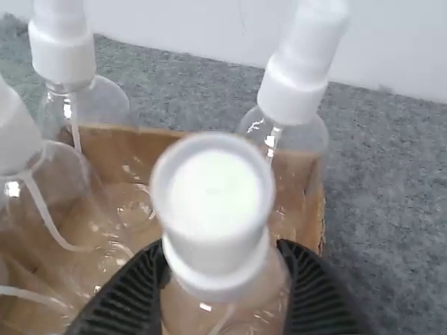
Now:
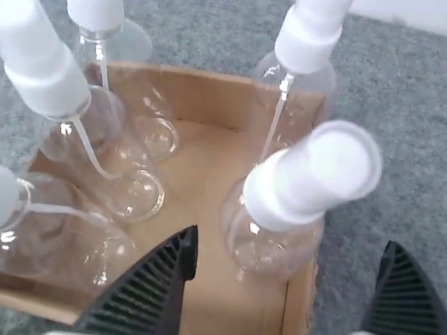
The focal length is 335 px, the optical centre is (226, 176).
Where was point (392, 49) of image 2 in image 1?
[382, 115]
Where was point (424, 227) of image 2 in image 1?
[443, 305]
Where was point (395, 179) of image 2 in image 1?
[403, 249]
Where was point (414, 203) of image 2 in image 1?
[428, 277]
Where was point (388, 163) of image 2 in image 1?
[392, 229]
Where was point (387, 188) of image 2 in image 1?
[395, 259]
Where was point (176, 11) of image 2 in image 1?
[165, 82]
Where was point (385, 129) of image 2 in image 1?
[384, 194]
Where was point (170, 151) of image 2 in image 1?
[149, 219]
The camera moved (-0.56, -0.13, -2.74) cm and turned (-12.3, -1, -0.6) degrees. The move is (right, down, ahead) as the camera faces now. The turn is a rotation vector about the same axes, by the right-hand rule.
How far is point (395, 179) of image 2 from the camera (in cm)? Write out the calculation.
Same point in image 1: (403, 249)
Lens distortion: small
Corrected for the turn = (403, 249) rotated by (12.3, 1, 0.6) degrees = (406, 178)
Shift in x = 406 - 395 = 11 px
Pixels from centre = 406 - 226 = 180 px
Depth = (focal length * move right - pixels from centre * move ahead) / shift = (335 * (-0.56) - 180 * (-2.74)) / 11 = (-187.6 - (-493.2)) / 11 = 305.6 / 11 = 27.8 cm
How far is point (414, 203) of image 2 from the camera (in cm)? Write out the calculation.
Same point in image 1: (428, 277)
Lens distortion: small
Corrected for the turn = (428, 277) rotated by (12.3, 1, 0.6) degrees = (427, 205)
Shift in x = 427 - 414 = 13 px
Pixels from centre = 427 - 226 = 201 px
Depth = (focal length * move right - pixels from centre * move ahead) / shift = (335 * (-0.56) - 201 * (-2.74)) / 13 = (-187.6 - (-550.74)) / 13 = 363.14 / 13 = 27.9 cm
